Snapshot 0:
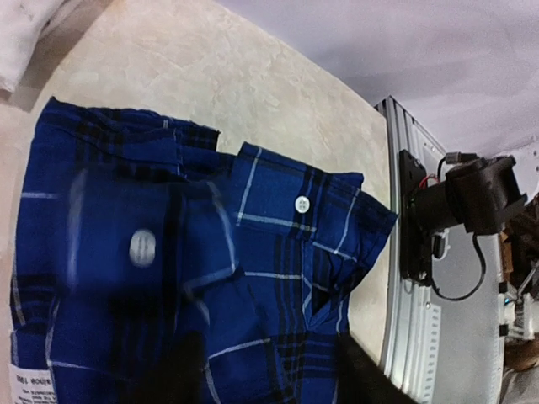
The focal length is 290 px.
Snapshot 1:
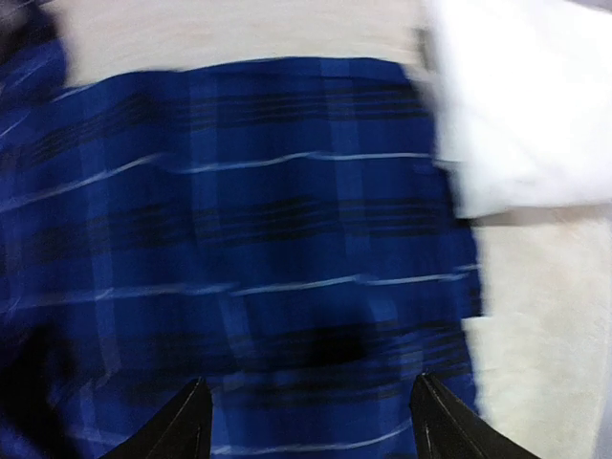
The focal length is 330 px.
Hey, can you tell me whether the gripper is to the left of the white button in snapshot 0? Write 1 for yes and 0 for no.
0

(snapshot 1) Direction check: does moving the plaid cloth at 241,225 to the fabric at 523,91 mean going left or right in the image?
right

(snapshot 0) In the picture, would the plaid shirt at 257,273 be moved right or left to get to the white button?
left

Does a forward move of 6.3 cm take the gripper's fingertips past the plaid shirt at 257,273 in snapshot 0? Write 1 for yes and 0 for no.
0

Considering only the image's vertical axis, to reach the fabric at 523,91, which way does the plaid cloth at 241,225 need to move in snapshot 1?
up

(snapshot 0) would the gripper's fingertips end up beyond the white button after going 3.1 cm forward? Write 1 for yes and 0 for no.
0

